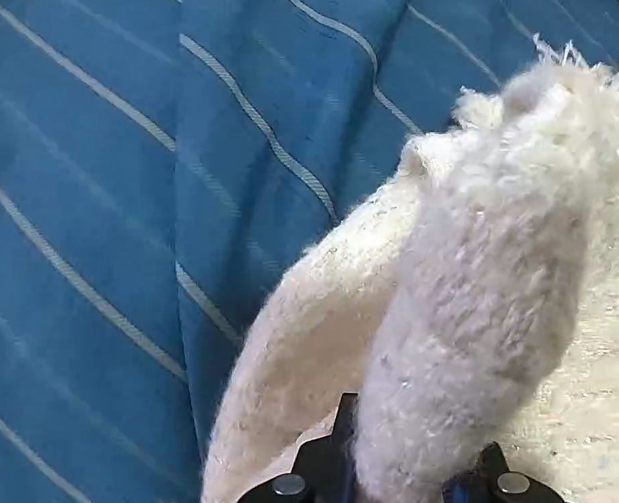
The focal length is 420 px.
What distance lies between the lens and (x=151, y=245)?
0.480ft

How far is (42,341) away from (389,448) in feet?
0.427

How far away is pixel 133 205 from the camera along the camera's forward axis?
5.86 inches

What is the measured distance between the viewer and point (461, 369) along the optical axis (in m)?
0.080

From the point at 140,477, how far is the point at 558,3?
386 mm

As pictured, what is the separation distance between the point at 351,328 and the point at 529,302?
60 millimetres

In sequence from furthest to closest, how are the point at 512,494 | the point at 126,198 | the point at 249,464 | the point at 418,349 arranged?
the point at 126,198 > the point at 249,464 > the point at 418,349 > the point at 512,494

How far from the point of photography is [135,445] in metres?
0.128

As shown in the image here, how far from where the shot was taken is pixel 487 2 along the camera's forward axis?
0.216 metres

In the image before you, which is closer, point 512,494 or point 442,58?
point 512,494

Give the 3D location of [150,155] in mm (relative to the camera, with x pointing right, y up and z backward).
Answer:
(-64, 38, -154)

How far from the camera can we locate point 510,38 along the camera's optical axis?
0.210m

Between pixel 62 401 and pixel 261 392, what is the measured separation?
0.081 m

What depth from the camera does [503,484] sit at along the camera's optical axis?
6.9 cm

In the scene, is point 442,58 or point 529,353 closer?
point 529,353

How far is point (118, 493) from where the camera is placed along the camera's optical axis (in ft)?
0.405

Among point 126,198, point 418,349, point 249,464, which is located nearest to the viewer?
point 418,349

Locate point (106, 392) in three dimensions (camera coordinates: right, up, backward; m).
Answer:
(-0.076, -0.048, -0.132)

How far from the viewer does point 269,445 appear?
0.383ft

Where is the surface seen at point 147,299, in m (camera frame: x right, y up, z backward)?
(-0.059, -0.016, -0.142)

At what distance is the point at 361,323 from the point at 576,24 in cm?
28.8

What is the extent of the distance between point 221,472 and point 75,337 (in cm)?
7.3

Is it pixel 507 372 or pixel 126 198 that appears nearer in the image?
pixel 507 372
